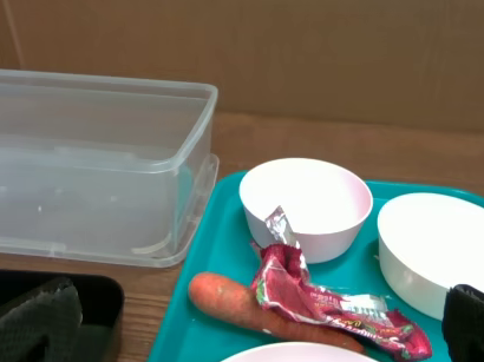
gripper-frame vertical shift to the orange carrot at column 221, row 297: 12.9 centimetres down
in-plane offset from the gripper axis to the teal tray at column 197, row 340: 4.5 centimetres left, 15.5 centimetres down
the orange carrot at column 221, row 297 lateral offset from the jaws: 2.9 centimetres left
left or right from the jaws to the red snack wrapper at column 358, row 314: Right
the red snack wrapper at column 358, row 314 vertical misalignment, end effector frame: 13.7 centimetres down
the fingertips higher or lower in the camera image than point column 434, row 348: Higher
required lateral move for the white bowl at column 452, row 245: Right
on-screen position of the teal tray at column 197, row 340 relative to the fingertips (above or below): Below
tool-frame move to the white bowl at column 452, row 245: 17.3 centimetres right, 14.8 centimetres down, 20.9 centimetres forward
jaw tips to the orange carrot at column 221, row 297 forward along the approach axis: 12.8 centimetres
